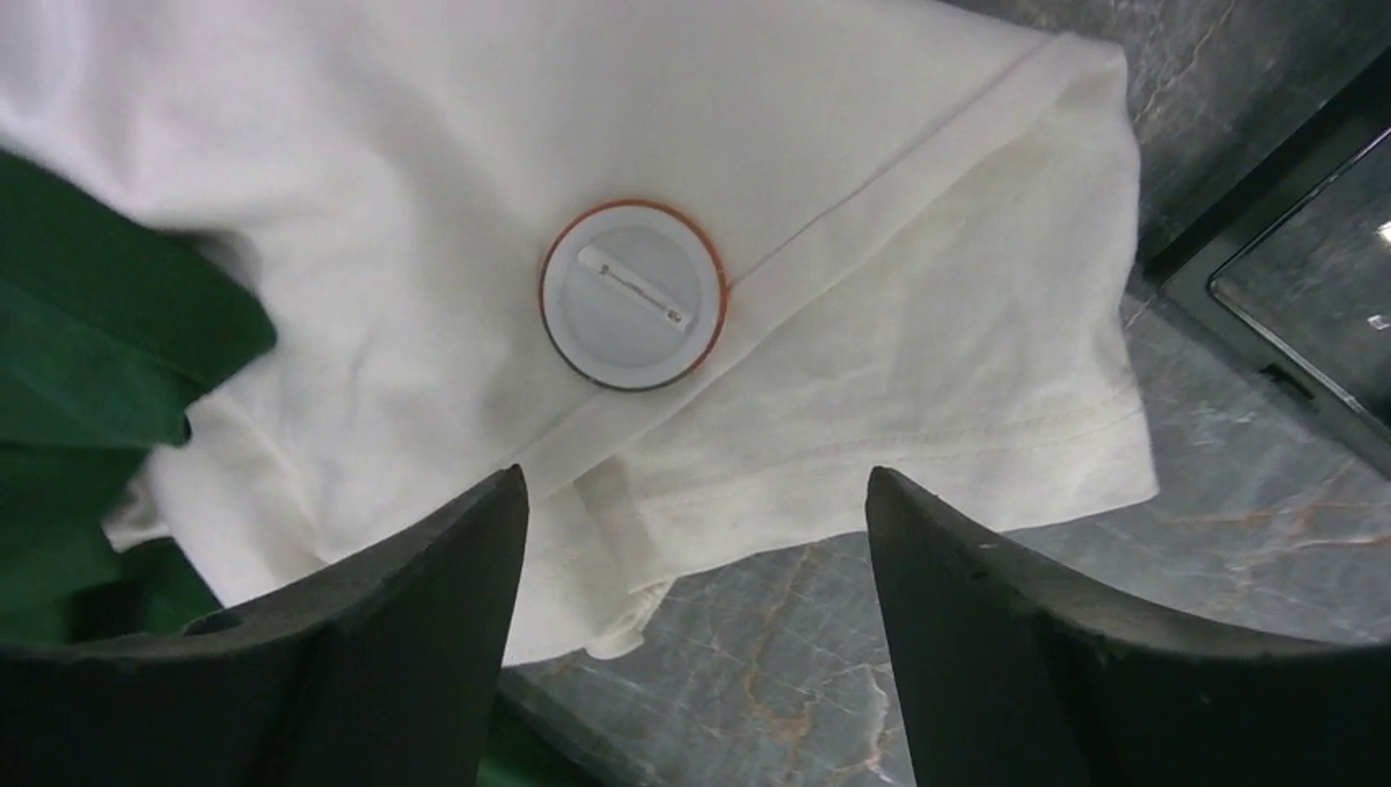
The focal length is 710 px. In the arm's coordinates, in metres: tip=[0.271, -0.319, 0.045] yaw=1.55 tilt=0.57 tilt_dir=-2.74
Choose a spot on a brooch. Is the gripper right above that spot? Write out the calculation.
Brooch: at (633, 295)
Going straight down, the gripper lands at: (728, 429)
Error right in the picture ≈ -0.022 m
Error up in the picture ≈ 0.034 m
Picture right, in the arm's axes = (cos(yaw), sin(yaw)) = (cos(1.55), sin(1.55)) = (0.021, 1.000)
Picture up, in the arm's axes = (-sin(yaw), cos(yaw)) = (-1.000, 0.021)
Move = error right × picture right + error up × picture up = -0.022 × (0.021, 1.000) + 0.034 × (-1.000, 0.021) = (-0.034, -0.021) m
Target = tip + move = (0.271, -0.319) + (-0.034, -0.021) = (0.237, -0.340) m
Distance to move = √((-0.034)² + (-0.021)²) = 0.040 m
Lined up (within 0.02 m)? 0.040 ≥ 0.02, so no
